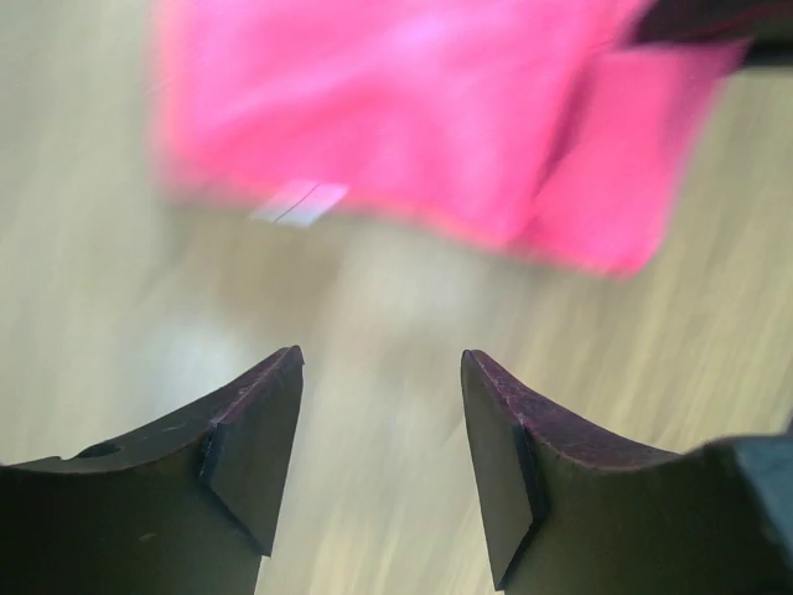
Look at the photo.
How far across, left or right, is the pink towel at [508, 124] from the jaws? (Unit: m)
Answer:
right 0.056 meters
In the direction the fingers point, how far is the pink towel at [508, 124] ahead of the jaws? (Unit: m)
Answer:
approx. 0.122 meters
